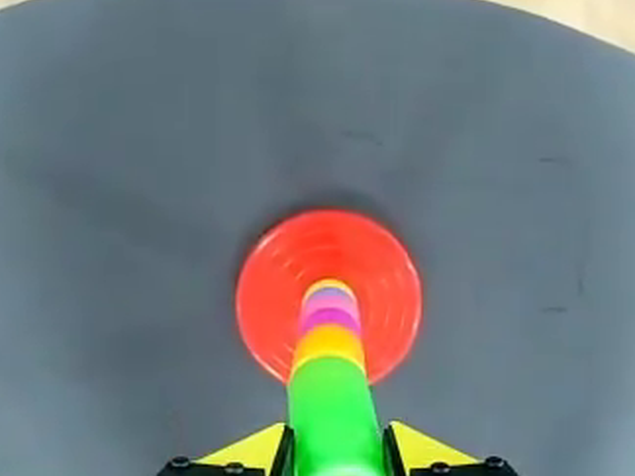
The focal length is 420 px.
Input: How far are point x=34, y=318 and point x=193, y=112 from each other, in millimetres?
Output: Roughly 285 mm.
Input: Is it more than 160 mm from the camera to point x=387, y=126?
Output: Yes.
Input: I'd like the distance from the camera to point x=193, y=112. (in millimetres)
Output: 384 mm, roughly.
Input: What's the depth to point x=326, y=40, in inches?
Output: The camera is 15.2 in from point x=326, y=40.
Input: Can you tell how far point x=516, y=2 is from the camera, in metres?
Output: It's about 1.091 m away.
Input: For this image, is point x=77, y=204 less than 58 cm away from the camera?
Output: Yes.
